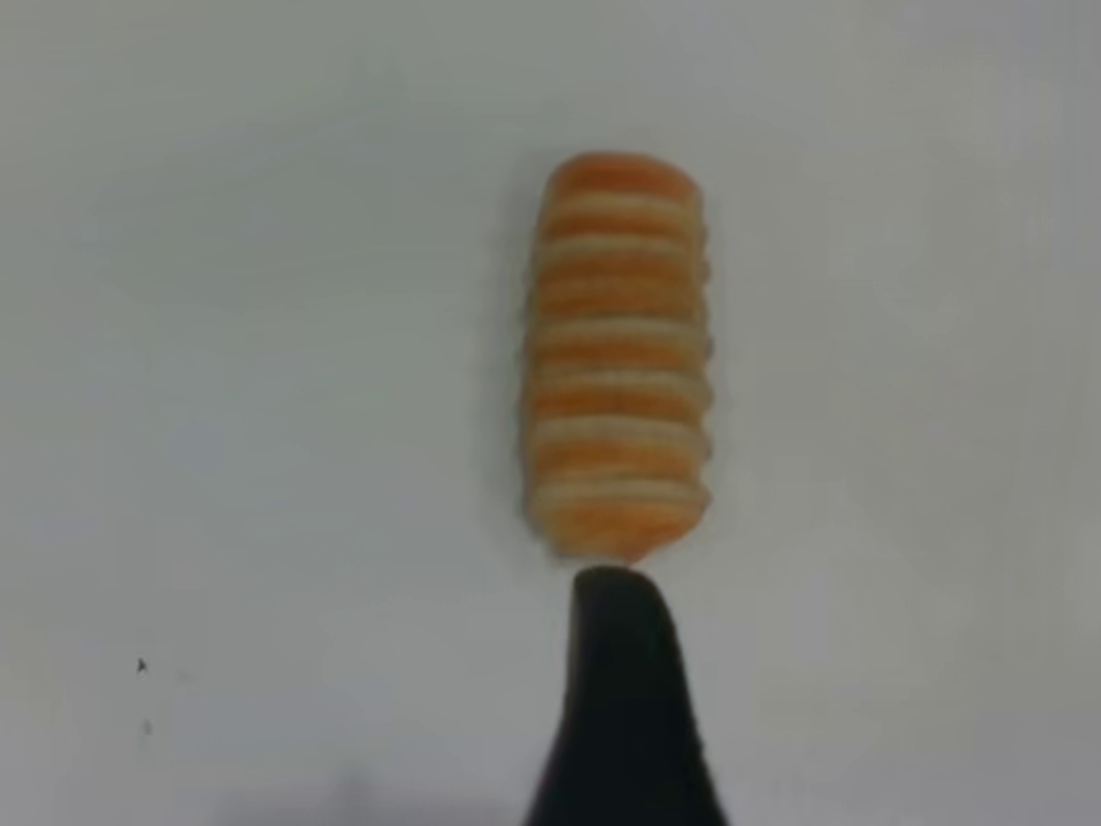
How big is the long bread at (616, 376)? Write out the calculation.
Physical span ~ 14.8 cm
Endpoints: (616, 153), (616, 563)
Apparent span = 563 - 153 = 410 px
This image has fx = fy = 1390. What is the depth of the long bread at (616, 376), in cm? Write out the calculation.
Depth = focal length * physical span / apparent span = 1390 * 14.8 / 410 = 50.2 cm
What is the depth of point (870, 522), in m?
0.49
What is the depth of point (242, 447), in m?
0.51
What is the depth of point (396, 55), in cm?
56.3
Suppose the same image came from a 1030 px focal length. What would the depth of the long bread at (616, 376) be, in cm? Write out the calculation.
Depth = focal length * physical span / apparent span = 1030 * 14.8 / 410 = 37.2 cm
